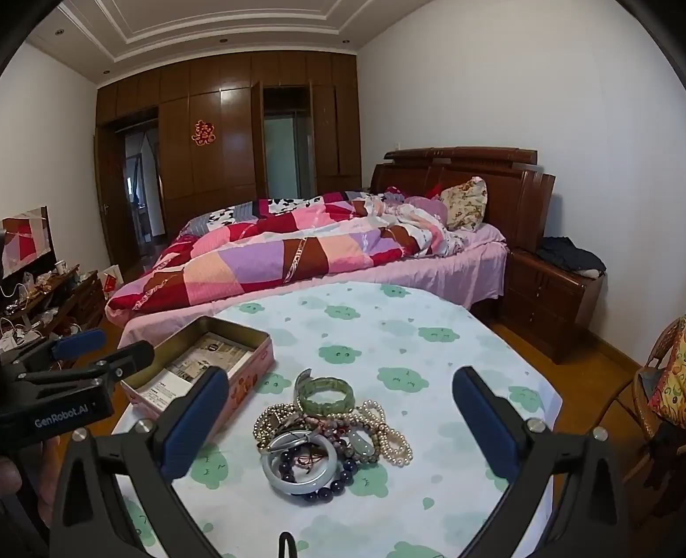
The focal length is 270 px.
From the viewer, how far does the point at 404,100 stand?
2342 mm

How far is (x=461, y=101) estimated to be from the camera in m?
1.69

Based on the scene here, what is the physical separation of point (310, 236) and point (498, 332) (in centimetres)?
117.0

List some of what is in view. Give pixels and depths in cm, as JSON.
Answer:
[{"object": "table", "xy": [434, 309], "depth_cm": 49.1}]

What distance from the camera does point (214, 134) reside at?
104.22 inches

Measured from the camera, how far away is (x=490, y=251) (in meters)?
1.30

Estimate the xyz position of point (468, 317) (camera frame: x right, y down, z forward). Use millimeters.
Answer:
(233, 68, 459)

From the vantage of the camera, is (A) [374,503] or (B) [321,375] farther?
(B) [321,375]

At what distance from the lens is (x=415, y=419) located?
27.4cm

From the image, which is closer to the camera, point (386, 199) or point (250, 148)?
point (386, 199)

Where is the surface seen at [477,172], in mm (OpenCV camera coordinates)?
(926, -742, 1587)

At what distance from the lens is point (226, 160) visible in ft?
9.28

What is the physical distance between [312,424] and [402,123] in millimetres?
2971

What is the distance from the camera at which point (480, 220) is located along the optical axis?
4.744 ft

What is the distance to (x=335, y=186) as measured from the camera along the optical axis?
347.4 cm

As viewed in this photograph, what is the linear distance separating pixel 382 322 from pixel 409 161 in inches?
90.99

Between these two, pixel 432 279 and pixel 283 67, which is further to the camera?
pixel 283 67

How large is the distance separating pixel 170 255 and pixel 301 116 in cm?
312.2
